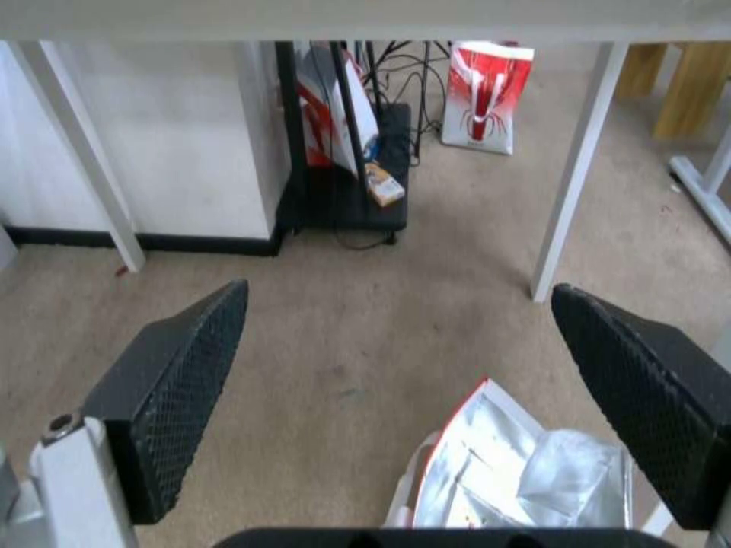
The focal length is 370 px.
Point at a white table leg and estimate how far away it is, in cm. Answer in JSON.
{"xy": [587, 145], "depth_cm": 78.4}
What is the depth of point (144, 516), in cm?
7.1
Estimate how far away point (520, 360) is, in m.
0.929
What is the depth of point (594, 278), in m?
1.097
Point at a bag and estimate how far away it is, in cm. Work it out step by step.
Location: (488, 73)
Edge pixels: (448, 89), (517, 101)
Size in pixels = √((517 - 448)² + (101 - 89)²) = 70 px
Actual size ≈ 26.4 cm
Distance from the camera = focal length × actual size / size in pixels = 370 × 26.4 / 70 = 139.5 cm
